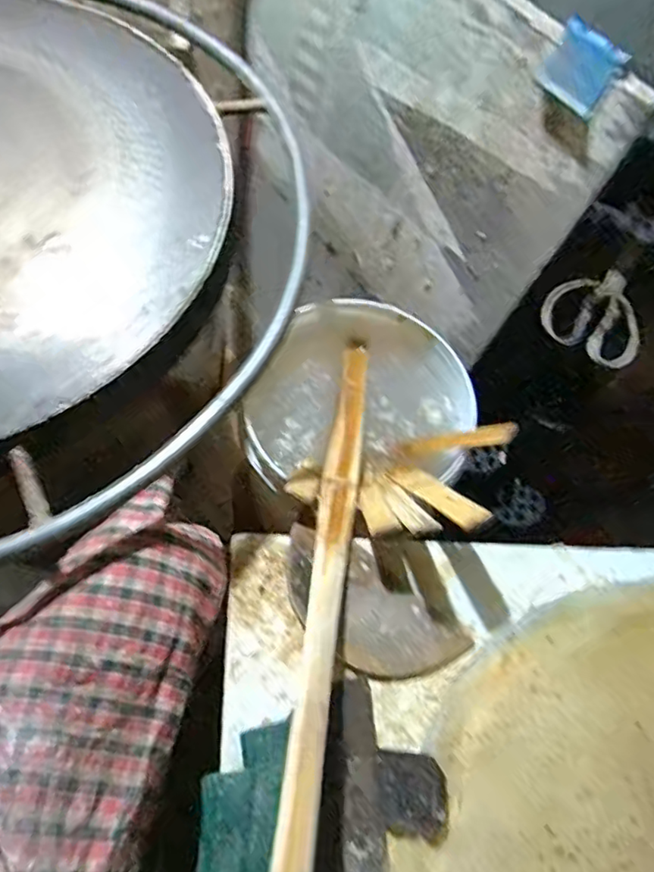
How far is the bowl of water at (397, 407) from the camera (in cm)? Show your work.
Edges: (244, 439), (465, 367)
Actual size ≈ 29.4 cm
Apparent size = √((465 − 244)² + (439 − 367)²) = 232 px
Focal length ≈ 590 px
Depth = focal length × actual size / apparent size = 590 × 29.4 / 232 = 74.8 cm
